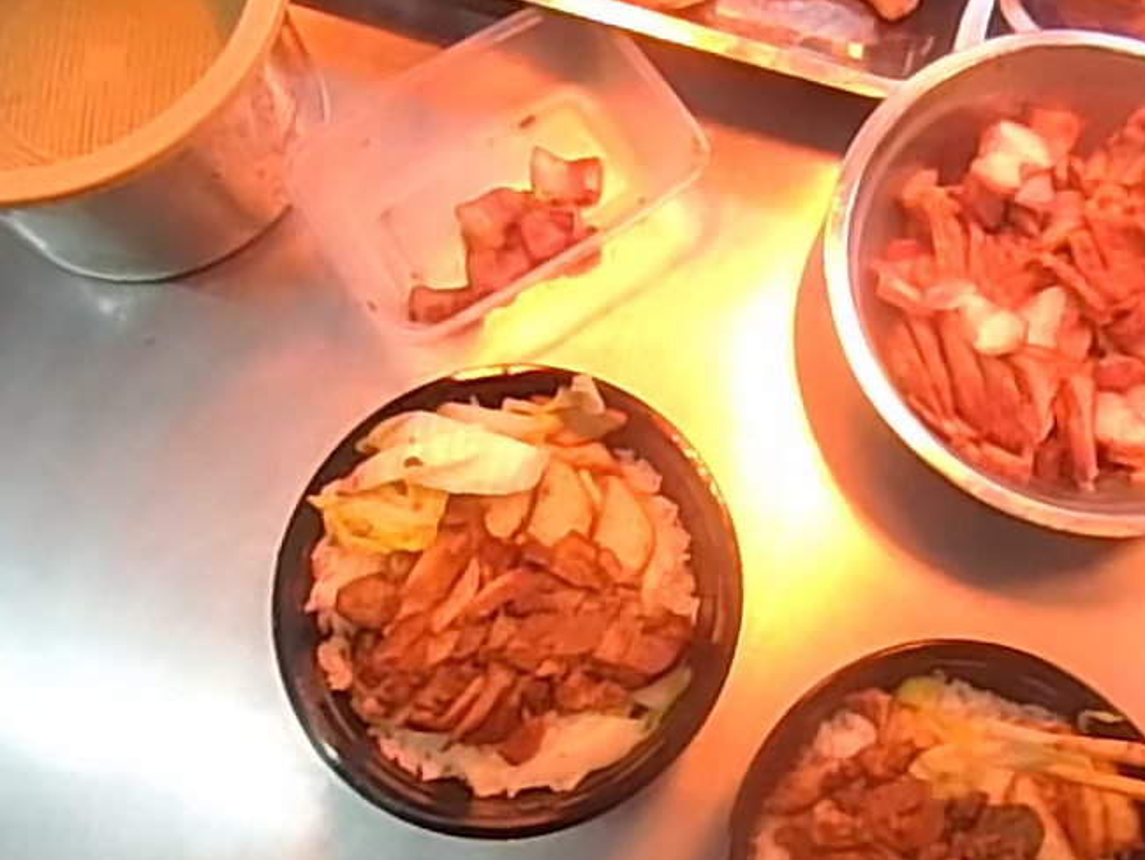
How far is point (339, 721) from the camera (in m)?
0.43
